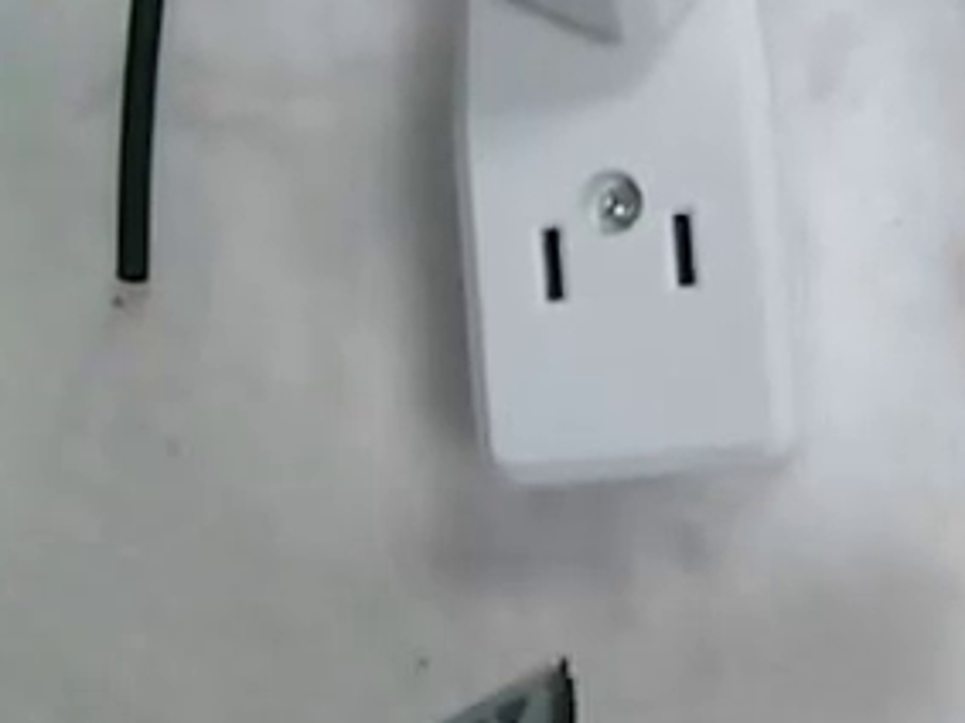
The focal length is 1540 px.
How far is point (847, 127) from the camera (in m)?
0.152
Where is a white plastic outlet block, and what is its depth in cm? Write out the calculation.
Position in the image: (629, 294)
Endpoints: (607, 47), (643, 475)
Apparent size = sqrt((643 - 607)^2 + (475 - 47)^2) = 430 px
Physical size ≈ 3.8 cm
Distance from the camera = focal length * physical size / apparent size = 1540 * 3.8 / 430 = 13.6 cm
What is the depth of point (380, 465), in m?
0.164
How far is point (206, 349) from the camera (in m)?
0.170
